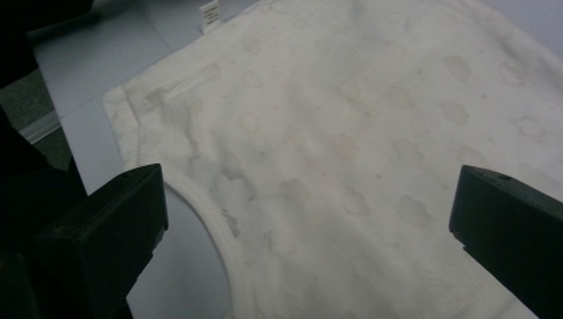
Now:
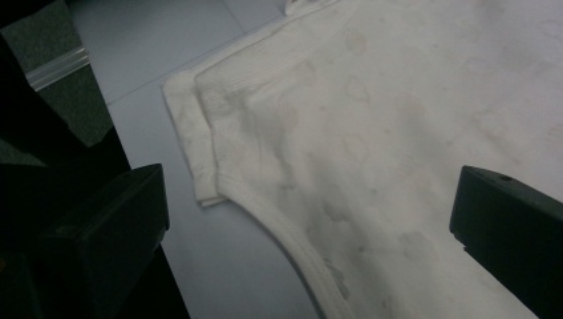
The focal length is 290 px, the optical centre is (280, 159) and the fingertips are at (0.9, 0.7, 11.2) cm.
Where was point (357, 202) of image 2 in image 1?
[249, 163]
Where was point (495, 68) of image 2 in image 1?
[356, 50]
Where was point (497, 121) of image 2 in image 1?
[353, 87]
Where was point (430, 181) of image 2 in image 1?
[305, 139]
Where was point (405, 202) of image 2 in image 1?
[285, 157]
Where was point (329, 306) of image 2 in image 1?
[224, 245]
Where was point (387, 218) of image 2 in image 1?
[270, 171]
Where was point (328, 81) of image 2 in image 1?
[229, 76]
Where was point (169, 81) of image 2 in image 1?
[107, 92]
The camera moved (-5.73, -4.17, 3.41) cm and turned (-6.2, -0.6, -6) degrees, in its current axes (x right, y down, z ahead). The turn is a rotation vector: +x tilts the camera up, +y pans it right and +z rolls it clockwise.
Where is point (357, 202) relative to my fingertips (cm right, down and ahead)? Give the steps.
Match in image 1: (249, 163)
Lens distortion: small
With the camera's turn undone = (249, 163) rotated by (6.2, 0.6, 6) degrees = (253, 128)
Shift in x = 253 - 357 = -104 px
Pixels from centre = 253 - 280 = -27 px
Depth = (focal length * move right - pixels from centre * move ahead) / shift = (290 * (-5.73) - (-27) * 3.41) / (-104) = (-1661.7 - (-92.07)) / (-104) = -1569.63 / (-104) = 15.1 cm
Right of the camera = (x - centre x) * depth / focal length = (357 - 280) * 15.1 / 290 = 4.0 cm
Down from the camera = (y - centre y) * depth / focal length = (202 - 159) * 15.1 / 290 = 2.2 cm
Offset = (right, down, depth) - fingertips = (4.0, 2.2, 15.1) - (0.9, 0.7, 11.2) = (3.1, 1.5, 3.9) cm
Between the fingers? no
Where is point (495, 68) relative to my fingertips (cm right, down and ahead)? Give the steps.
Match in image 1: (356, 50)
Lens distortion: small
With the camera's turn undone = (356, 50) rotated by (6.2, 0.6, 6) degrees = (376, 22)
Shift in x = 376 - 495 = -119 px
Pixels from centre = 376 - 280 = 96 px
Depth = (focal length * move right - pixels from centre * move ahead) / shift = (290 * (-5.73) - 96 * 3.41) / (-119) = (-1661.7 - 327.36) / (-119) = -1989.06 / (-119) = 16.7 cm
Right of the camera = (x - centre x) * depth / focal length = (495 - 280) * 16.7 / 290 = 12.4 cm
Down from the camera = (y - centre y) * depth / focal length = (68 - 159) * 16.7 / 290 = -5.2 cm
Offset = (right, down, depth) - fingertips = (12.4, -5.2, 16.7) - (0.9, 0.7, 11.2) = (11.5, -5.9, 5.5) cm
Between the fingers? no
